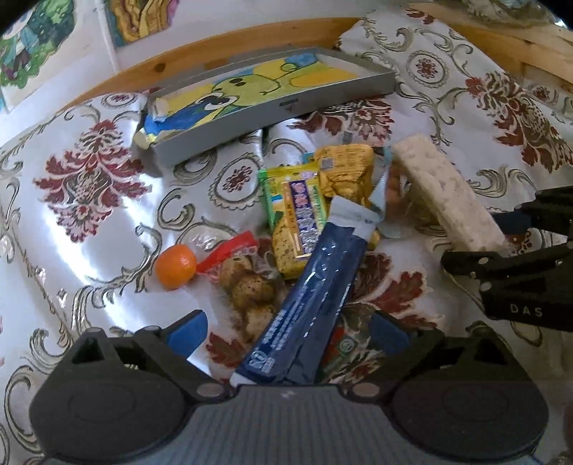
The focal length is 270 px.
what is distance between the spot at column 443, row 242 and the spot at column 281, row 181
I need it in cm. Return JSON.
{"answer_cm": 15.2}
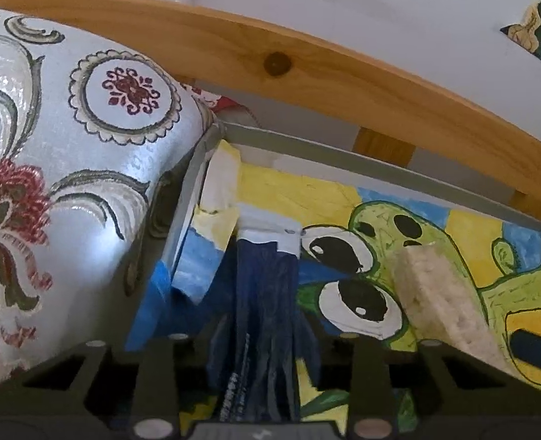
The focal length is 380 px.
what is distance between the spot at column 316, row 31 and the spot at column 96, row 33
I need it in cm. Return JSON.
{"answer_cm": 18.9}
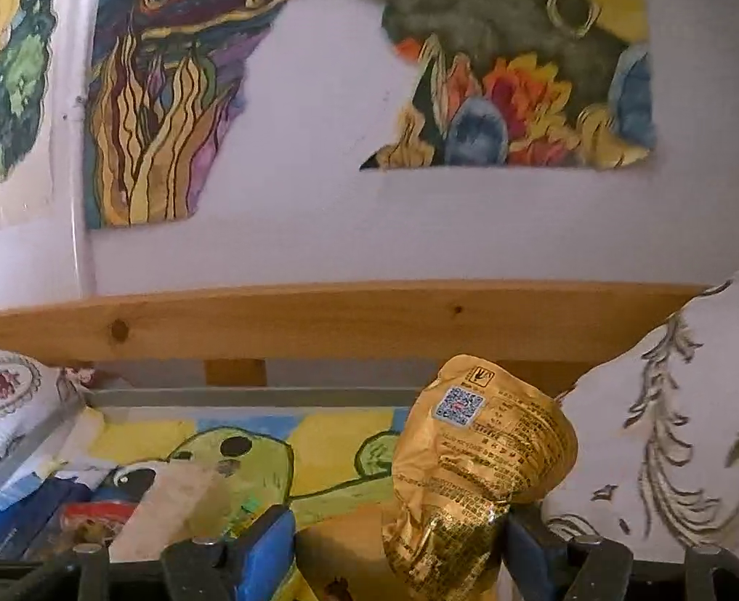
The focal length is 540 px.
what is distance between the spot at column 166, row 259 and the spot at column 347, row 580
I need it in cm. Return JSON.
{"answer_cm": 43.1}
